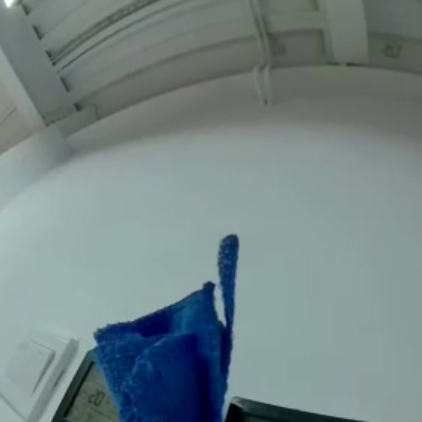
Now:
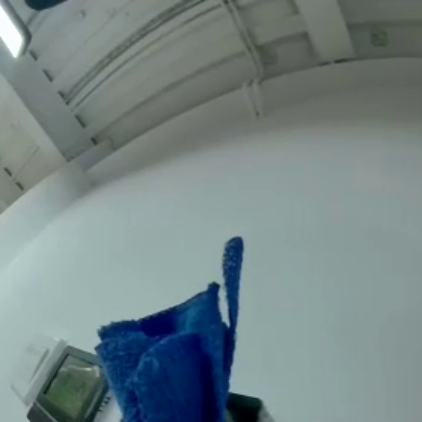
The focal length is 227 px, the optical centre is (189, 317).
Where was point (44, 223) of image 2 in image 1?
[16, 192]
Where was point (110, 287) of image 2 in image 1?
[127, 274]
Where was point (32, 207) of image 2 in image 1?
[4, 174]
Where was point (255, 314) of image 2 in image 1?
[340, 329]
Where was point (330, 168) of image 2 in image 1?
[369, 176]
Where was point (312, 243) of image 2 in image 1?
[378, 257]
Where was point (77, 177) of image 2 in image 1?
[56, 144]
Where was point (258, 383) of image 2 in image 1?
[361, 408]
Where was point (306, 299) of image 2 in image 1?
[388, 318]
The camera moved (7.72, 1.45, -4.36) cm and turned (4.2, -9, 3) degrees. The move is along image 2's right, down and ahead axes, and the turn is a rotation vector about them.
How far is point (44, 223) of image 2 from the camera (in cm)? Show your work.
Match in image 1: (16, 192)
Lens distortion: too large to triangulate
Depth by eye ≈ 124.0 cm
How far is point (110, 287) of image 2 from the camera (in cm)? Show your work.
Match in image 1: (127, 274)
Lens distortion: small
Without the rotation = (127, 274) rotated by (-4.2, 9, -3) degrees = (163, 294)
Disparity in x = 163 - 110 = 53 px
Pixels from centre = 163 - 189 = -26 px
Depth = (focal length · move right - pixels from centre · move ahead) / disparity = (227 · 7.72 - (-26) · (-4.36)) / 53 = (1752.44 - 113.36) / 53 = 1639.08 / 53 = 30.9 cm
